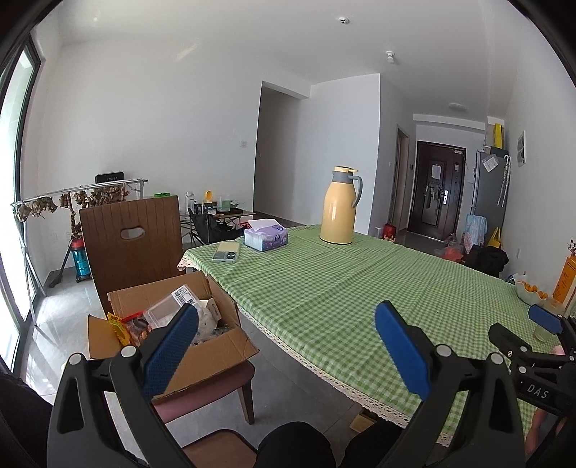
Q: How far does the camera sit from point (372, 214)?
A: The range from the camera to point (372, 214) is 3.098 metres.
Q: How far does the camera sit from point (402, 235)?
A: The range from the camera to point (402, 235) is 4.243 metres.
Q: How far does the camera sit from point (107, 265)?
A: The range from the camera to point (107, 265) is 0.570 metres.
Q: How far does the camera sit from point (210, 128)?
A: The range from the camera to point (210, 128) is 2.430 metres.
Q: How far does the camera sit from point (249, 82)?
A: The range from the camera to point (249, 82) is 2.542 metres.
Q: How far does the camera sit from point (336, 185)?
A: The range from the camera to point (336, 185) is 0.855 metres.
